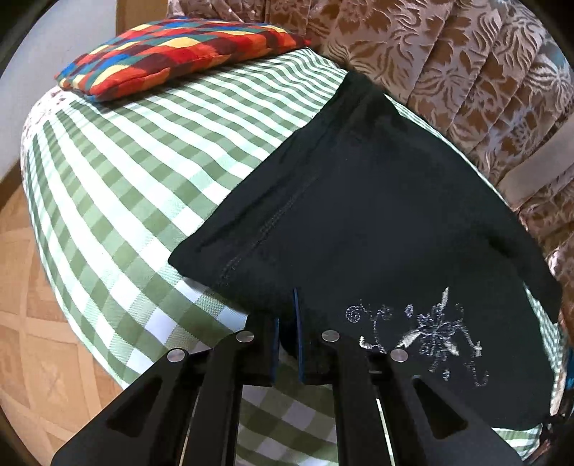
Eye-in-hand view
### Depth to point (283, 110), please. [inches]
It's 8.8 inches away.

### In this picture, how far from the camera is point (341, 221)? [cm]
Close to 14.7 centimeters.

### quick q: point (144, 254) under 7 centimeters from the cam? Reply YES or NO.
NO

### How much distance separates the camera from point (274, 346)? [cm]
Its depth is about 7.4 centimeters.

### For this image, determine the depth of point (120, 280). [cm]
9.5 centimeters or so.

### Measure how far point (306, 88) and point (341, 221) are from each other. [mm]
roughly 243 millimeters

